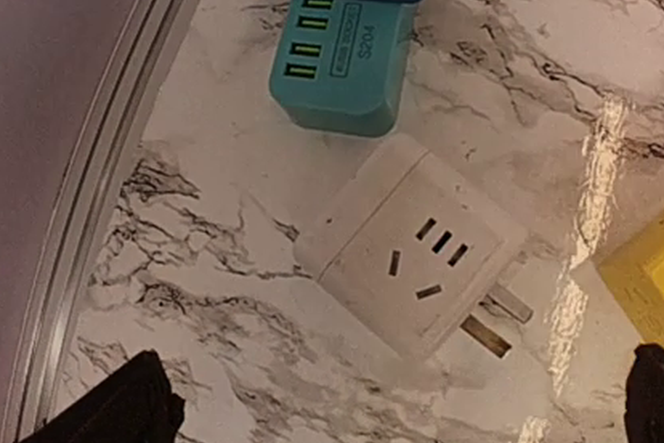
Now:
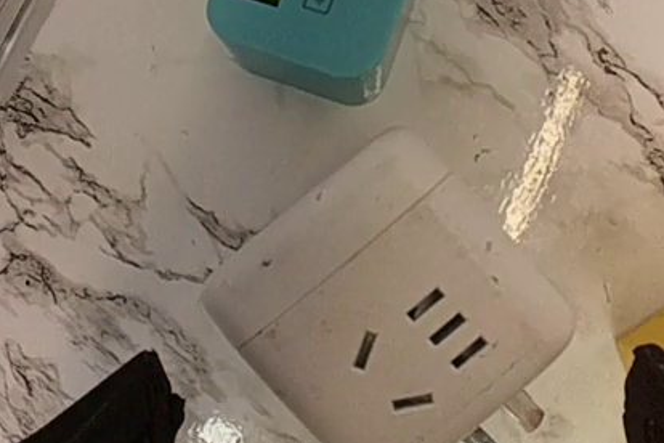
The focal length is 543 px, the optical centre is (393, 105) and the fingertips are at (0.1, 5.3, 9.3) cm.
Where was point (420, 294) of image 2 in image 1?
[421, 223]
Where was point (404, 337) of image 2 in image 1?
[417, 251]
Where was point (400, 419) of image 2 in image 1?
[423, 304]
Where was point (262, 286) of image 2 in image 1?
[328, 234]
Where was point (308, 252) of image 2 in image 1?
[352, 209]
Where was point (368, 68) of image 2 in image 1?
[378, 105]
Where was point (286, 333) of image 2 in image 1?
[346, 260]
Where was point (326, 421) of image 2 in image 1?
[379, 314]
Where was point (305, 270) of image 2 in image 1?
[352, 220]
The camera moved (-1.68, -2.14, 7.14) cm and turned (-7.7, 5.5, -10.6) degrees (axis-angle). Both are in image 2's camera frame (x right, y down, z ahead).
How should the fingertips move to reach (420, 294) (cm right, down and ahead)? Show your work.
Match in image 1: (421, 223)
Lens distortion: small
With the camera's turn undone = (421, 223) rotated by (7.7, -5.5, 10.6) degrees = (354, 147)
Disparity in y = 147 - 294 = -147 px
Pixels from centre = 147 - 105 = 42 px
Depth = (focal length × move down - pixels from centre × move ahead) / disparity = (543 × (-2.14) - 42 × 7.14) / (-147) = (-1162.02 - 299.88) / (-147) = -1461.9 / (-147) = 9.9 cm
Right of the camera = (x - centre x) × depth / focal length = (420 - 393) × 9.9 / 543 = 0.5 cm
Down from the camera = (y - centre y) × depth / focal length = (294 - 105) × 9.9 / 543 = 3.4 cm
Offset = (right, down, depth) - fingertips = (0.5, 3.4, 9.9) - (0.1, 5.3, 9.3) = (0.4, -1.9, 0.6) cm
Would the fingertips close on that exact spot? maybe
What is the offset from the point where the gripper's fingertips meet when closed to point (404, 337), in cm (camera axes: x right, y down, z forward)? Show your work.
Match in image 1: (417, 251)
Lens distortion: large, but it has little effect on this depth
With the camera's turn undone = (417, 251) rotated by (7.7, -5.5, 10.6) degrees = (345, 173)
Disparity in y = 173 - 337 = -164 px
Pixels from centre = 173 - 105 = 68 px
Depth = (focal length × move down - pixels from centre × move ahead) / disparity = (543 × (-2.14) - 68 × 7.14) / (-164) = (-1162.02 - 485.52) / (-164) = -1647.54 / (-164) = 10.0 cm
Right of the camera ≈ 0.2 cm
Down from the camera ≈ 4.6 cm
Offset = (right, down, depth) - fingertips = (0.2, 4.6, 10.0) - (0.1, 5.3, 9.3) = (0.1, -0.7, 0.7) cm
Would the fingertips close on that exact spot? maybe
